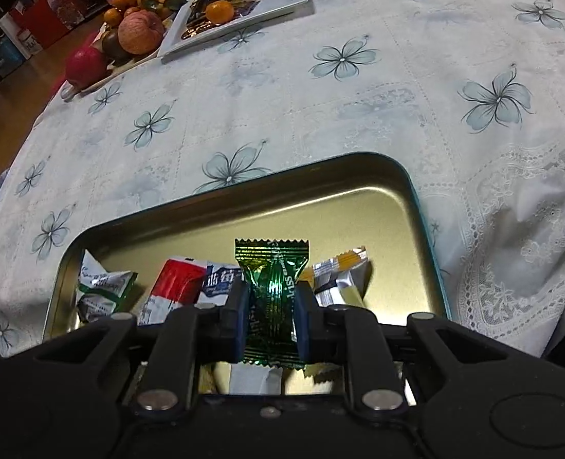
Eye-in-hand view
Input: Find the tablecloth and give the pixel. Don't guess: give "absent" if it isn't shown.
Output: (365, 90)
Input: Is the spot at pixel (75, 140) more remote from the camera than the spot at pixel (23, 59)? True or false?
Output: false
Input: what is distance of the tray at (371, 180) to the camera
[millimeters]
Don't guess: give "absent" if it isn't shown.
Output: approximately 278 mm
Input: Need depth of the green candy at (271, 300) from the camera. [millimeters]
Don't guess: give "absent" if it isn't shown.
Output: approximately 146 mm
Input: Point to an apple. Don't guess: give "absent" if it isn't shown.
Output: (140, 31)
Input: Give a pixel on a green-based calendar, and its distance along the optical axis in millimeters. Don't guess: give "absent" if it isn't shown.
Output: absent
